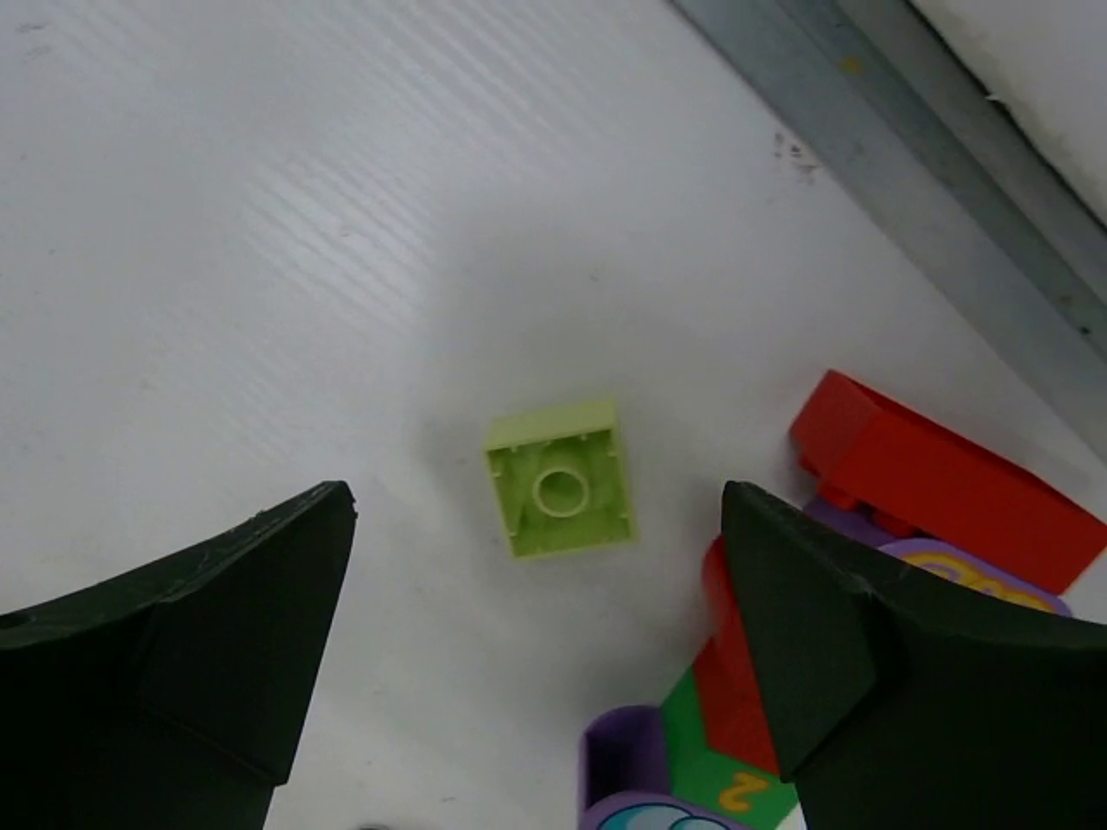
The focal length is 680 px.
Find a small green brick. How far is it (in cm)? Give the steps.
Pixel: (556, 459)
Endpoints: (495, 491), (623, 469)
Size in the image = sqrt((623 - 495)**2 + (491 - 469)**2) = 130 px
Real size ~ 3.1 cm
Distance = focal length * real size / size in the image = 680 * 3.1 / 130 = 16.2 cm
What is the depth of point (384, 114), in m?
0.152
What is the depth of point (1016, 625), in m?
0.069
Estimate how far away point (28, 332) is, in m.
0.172
